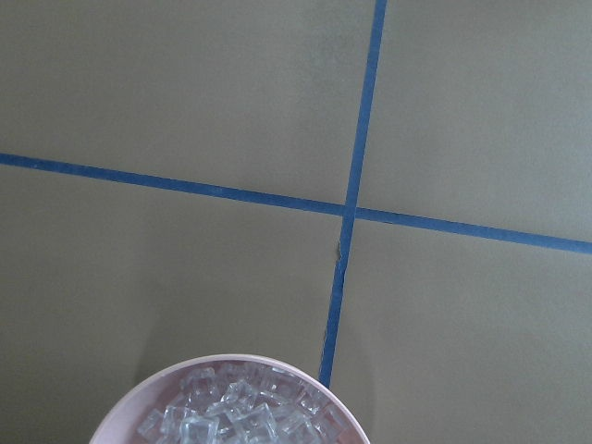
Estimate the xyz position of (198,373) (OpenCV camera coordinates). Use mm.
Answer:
(-76, 117, 329)

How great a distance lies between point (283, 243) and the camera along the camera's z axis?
383 mm

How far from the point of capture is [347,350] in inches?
14.69

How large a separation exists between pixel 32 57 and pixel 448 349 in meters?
0.466

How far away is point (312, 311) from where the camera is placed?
0.377 metres

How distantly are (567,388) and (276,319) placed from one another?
259 mm

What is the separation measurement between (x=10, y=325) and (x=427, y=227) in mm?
382

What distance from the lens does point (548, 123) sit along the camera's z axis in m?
0.390

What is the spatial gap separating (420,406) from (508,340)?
96 millimetres

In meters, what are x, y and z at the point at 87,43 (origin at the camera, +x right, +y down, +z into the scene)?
(-0.198, -0.167, 0.403)

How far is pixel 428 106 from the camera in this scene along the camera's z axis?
39.3cm

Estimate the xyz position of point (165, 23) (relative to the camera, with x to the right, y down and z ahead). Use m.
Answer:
(-0.125, -0.186, 0.404)

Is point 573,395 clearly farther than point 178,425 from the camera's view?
Yes

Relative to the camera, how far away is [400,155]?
0.389 meters

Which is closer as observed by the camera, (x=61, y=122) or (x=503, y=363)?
(x=503, y=363)

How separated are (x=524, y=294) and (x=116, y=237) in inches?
14.42

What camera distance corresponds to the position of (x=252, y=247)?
1.256ft

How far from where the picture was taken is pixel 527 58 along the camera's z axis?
396 mm

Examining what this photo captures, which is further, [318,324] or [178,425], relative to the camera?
[318,324]

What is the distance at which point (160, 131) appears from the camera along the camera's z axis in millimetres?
394

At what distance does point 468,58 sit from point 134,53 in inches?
12.27
